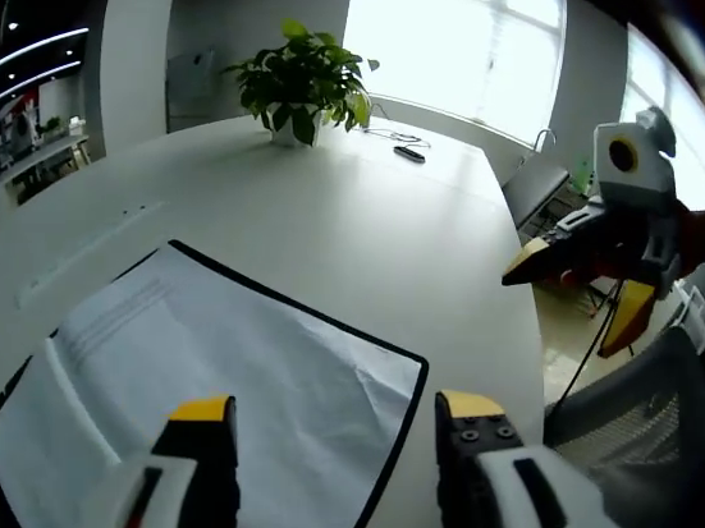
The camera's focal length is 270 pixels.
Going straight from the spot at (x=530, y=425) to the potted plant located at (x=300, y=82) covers 73 centimetres.
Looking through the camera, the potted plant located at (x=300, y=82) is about 53 centimetres away.
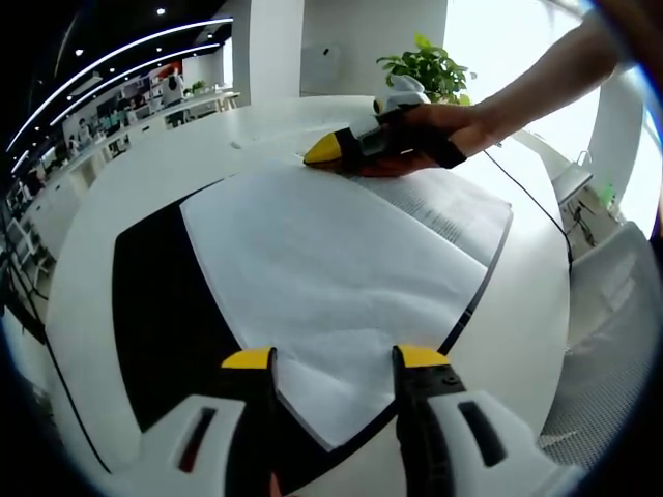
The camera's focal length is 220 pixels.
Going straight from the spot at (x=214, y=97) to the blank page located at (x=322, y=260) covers 251 centimetres.
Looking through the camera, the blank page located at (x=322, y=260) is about 17 centimetres away.
